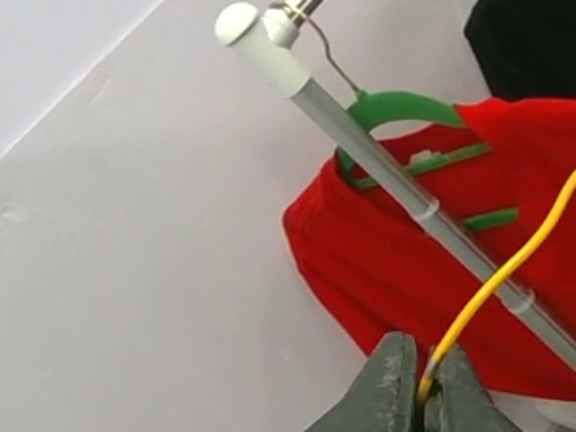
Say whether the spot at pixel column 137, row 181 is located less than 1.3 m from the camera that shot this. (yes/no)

Yes.

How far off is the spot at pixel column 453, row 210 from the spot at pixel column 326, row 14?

0.248 m.

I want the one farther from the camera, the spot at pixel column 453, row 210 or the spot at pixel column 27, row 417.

The spot at pixel column 27, row 417.

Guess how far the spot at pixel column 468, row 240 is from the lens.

0.586 m.

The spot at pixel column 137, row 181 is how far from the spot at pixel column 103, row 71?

0.092 m.

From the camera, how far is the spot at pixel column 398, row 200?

0.574 m.

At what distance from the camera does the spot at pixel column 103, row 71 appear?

0.697 m.

